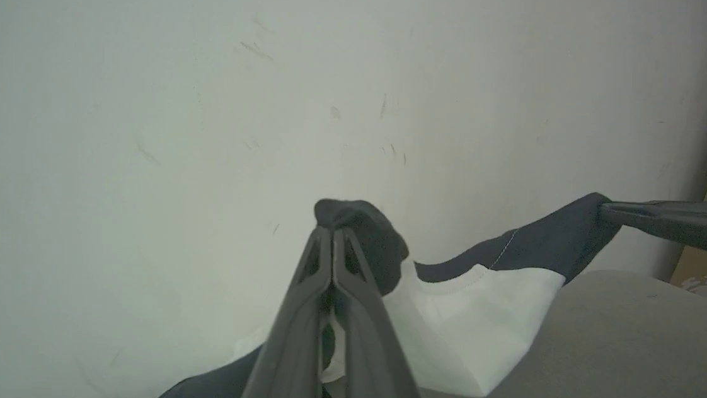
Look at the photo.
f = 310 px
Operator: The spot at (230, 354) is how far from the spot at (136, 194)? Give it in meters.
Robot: 0.236 m
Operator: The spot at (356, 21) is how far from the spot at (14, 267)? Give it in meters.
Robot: 0.420 m
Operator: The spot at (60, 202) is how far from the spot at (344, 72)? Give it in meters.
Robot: 0.310 m
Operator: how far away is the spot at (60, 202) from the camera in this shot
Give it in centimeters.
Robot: 27.4 cm
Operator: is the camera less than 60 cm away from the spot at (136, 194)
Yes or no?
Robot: yes
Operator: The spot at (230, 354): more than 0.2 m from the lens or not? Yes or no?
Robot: yes
